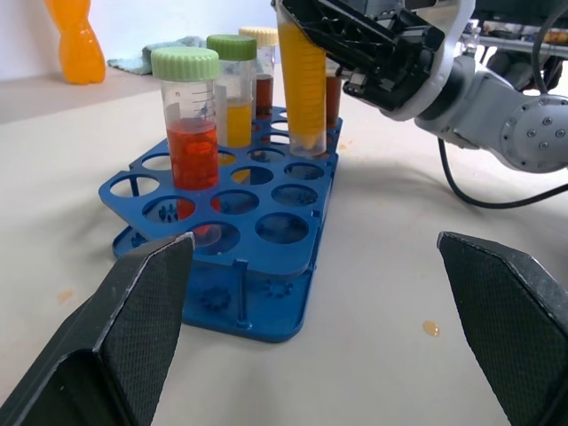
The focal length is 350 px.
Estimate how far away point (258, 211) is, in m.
0.20
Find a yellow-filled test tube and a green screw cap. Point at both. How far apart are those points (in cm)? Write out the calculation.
Yellow-filled test tube: at (303, 58), depth: about 22.1 cm
Green screw cap: at (174, 64), depth: about 16.9 cm
Offset across the image: about 7.0 cm
Depth offset = 22.1 - 16.9 = 5.2 cm
Straight-line distance = sqrt(offset across the image^2 + depth offset^2) = sqrt(7.0^2 + 5.2^2) = 8.7 cm
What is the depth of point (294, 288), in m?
0.20
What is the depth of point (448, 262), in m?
0.10
